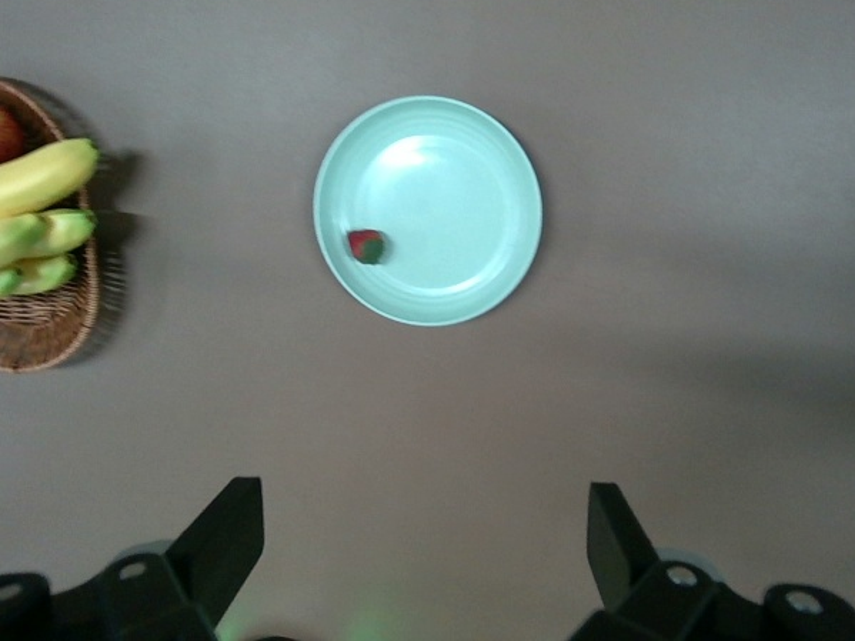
- How far the fingers are from the strawberry at pixel 366,241 in centimeters? A rough figure will do. Digits only.
= 35
- State the lateral offset of the plate at pixel 426,170 with respect to the gripper tips. (in centimeters) A rough figure will do.
= 2 left
- Advance the TCP 70 centimeters along its approach direction: would it remain short of the plate at pixel 426,170? True or false?
= False
